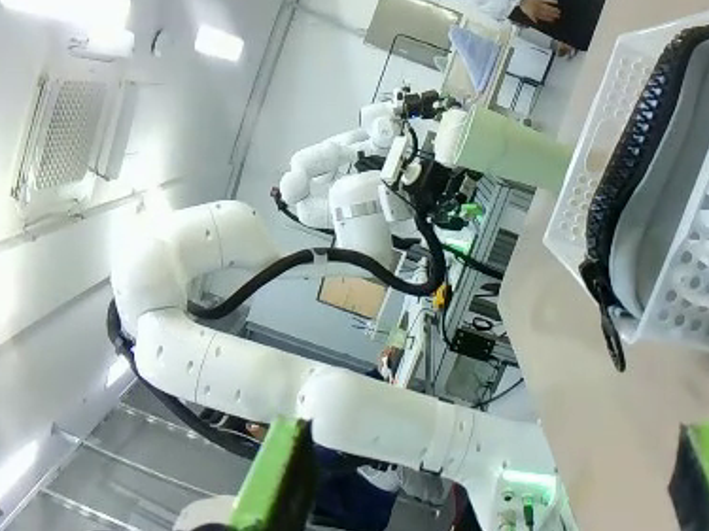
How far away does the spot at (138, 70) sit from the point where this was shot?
3.31 metres
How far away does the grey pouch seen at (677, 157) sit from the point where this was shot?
0.37 metres
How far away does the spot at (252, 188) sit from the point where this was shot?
5.49 metres
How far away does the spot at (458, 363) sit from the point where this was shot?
2.58 metres
